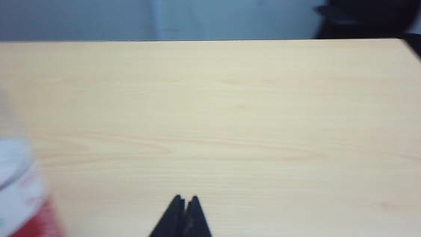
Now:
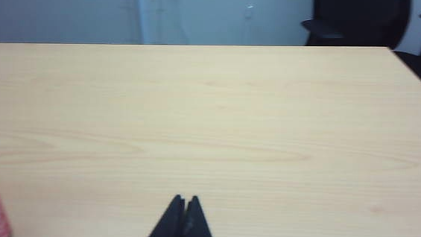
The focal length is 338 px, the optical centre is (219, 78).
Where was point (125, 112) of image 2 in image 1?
[150, 111]
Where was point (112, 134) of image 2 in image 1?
[141, 134]
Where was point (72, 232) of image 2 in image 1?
[114, 227]
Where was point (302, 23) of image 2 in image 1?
[314, 8]
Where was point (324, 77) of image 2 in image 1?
[338, 73]
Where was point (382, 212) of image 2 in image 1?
[391, 208]
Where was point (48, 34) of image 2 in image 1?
[64, 23]
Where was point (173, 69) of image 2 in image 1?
[192, 66]
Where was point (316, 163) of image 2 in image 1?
[330, 161]
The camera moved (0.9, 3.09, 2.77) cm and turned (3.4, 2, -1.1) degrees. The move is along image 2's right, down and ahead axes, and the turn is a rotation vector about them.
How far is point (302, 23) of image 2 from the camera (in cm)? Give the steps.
Same point in image 1: (314, 8)
Lens distortion: small
Without the rotation = (314, 8) rotated by (-3.4, -2, 1.1) degrees = (302, 31)
Shift in y = 31 - 23 = 8 px, too small to triangulate
Depth by eye: about 136.0 cm
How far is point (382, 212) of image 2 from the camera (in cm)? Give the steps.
Same point in image 1: (391, 208)
Lens distortion: small
Without the rotation = (391, 208) rotated by (-3.4, -2, 1.1) degrees = (378, 232)
Shift in y = 232 - 212 = 20 px
Pixels from centre = 232 - 78 = 154 px
Depth = (focal length * move down - pixels from centre * move ahead) / shift = (338 * 3.09 - 154 * 2.77) / 20 = (1044.42 - 426.58) / 20 = 617.84 / 20 = 30.9 cm
